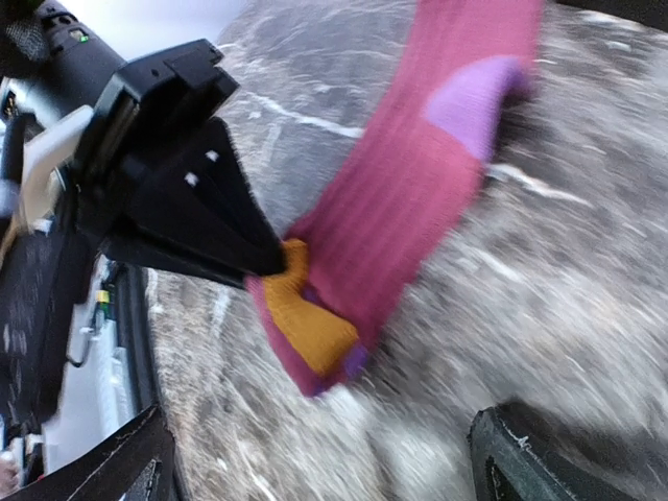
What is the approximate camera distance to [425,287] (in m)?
0.13

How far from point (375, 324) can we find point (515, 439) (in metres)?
0.07

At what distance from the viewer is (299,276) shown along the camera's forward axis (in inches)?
6.18

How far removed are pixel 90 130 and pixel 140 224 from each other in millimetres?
37

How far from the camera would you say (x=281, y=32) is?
30.1 cm

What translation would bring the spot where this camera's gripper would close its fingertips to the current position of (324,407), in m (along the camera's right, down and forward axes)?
(-0.001, 0.012, 0.043)

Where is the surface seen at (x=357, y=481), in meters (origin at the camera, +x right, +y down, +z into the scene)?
(0.012, 0.086, 0.115)

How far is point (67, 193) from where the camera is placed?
0.10 m

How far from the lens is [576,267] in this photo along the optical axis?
0.09 m

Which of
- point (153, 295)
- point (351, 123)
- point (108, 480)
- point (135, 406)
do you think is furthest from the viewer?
point (153, 295)

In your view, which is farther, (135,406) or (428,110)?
(135,406)

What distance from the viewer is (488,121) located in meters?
0.10

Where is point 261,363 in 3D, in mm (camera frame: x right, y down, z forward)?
(-31, 55, 168)

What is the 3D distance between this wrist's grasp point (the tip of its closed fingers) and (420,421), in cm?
3.7

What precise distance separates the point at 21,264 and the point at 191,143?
0.07 m

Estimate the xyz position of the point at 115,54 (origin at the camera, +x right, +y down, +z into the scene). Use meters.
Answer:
(-0.084, -0.079, 0.112)

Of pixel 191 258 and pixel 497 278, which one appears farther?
pixel 191 258

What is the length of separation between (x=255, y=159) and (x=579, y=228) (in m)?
0.20

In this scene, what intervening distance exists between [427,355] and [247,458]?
0.10 metres

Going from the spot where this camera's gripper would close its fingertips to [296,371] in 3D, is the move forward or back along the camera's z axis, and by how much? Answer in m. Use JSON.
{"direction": "forward", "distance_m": 0.029}

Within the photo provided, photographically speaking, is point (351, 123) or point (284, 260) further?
point (351, 123)

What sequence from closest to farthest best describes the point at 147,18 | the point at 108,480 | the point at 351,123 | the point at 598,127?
the point at 108,480 → the point at 598,127 → the point at 351,123 → the point at 147,18

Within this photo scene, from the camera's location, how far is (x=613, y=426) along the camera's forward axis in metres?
0.07

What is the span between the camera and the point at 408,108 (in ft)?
0.51

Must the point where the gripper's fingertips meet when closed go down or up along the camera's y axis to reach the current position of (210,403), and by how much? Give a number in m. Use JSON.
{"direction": "down", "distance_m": 0.034}

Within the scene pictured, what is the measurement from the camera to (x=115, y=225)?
0.12 metres

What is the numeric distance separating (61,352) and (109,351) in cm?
29.9
